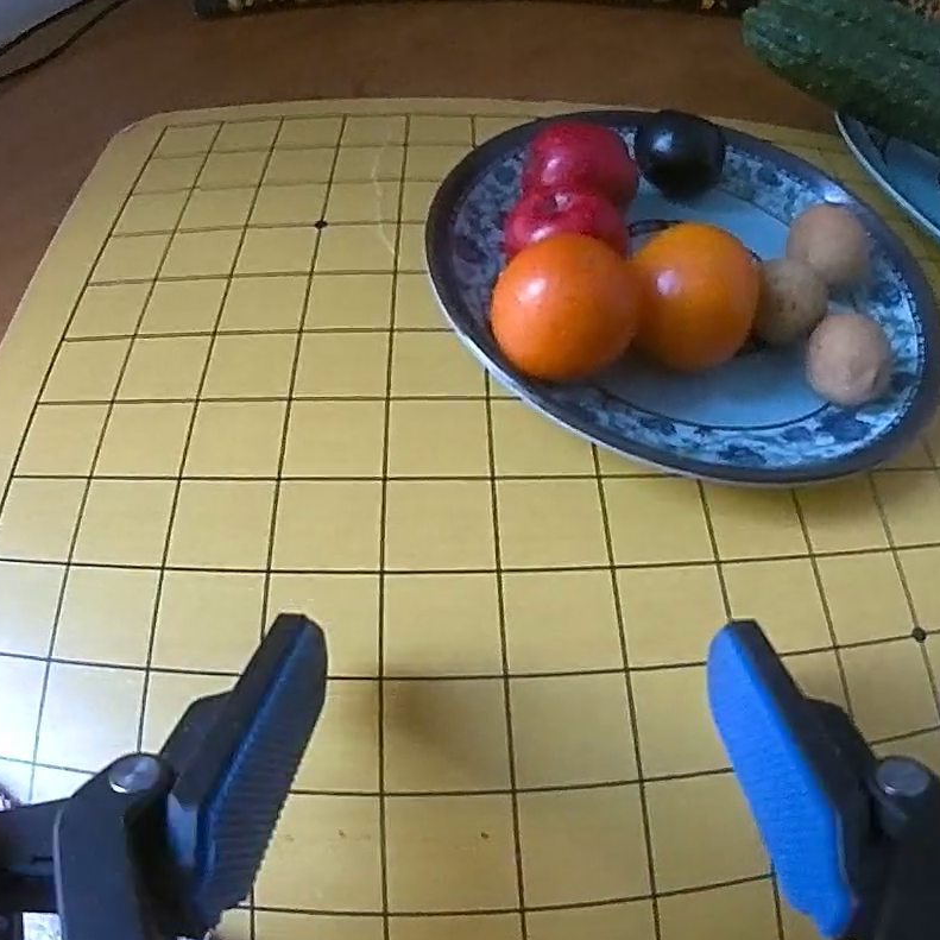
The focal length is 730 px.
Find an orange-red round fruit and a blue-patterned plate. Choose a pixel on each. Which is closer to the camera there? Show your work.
Orange-red round fruit: at (566, 296), depth ≈ 14.1 cm
Blue-patterned plate: at (744, 420), depth ≈ 16.8 cm
Comparison: 14.1 < 16.8
Closer to the camera: orange-red round fruit
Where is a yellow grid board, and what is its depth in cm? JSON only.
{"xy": [229, 420], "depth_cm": 16.1}
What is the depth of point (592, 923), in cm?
10.5
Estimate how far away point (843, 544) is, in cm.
15.5
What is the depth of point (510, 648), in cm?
13.6
